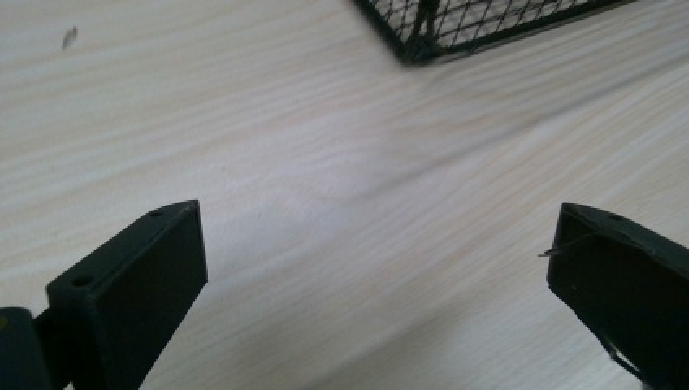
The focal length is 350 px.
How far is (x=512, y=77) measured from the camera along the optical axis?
188mm

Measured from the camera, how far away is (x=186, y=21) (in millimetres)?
194

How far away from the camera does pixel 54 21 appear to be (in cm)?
18.8

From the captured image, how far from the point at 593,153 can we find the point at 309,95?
14.0cm

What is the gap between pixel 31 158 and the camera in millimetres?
151

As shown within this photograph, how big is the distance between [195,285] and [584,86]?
209 millimetres

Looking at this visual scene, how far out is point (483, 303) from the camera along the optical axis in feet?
0.43

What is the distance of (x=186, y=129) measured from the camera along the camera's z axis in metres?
0.16

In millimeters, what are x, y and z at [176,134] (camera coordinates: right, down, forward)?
(-77, -28, 160)

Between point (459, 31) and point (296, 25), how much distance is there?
3.64 inches

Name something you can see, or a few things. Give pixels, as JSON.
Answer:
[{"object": "black wire-mesh basket", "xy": [470, 28]}]

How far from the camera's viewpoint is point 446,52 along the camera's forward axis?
188 millimetres

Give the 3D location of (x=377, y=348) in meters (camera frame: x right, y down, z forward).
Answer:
(0.012, 0.054, 0.124)

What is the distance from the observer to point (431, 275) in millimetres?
137

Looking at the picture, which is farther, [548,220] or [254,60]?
[254,60]

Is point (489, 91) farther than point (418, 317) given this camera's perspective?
Yes

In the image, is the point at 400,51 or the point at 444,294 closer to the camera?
the point at 444,294

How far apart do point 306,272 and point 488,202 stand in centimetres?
8.3
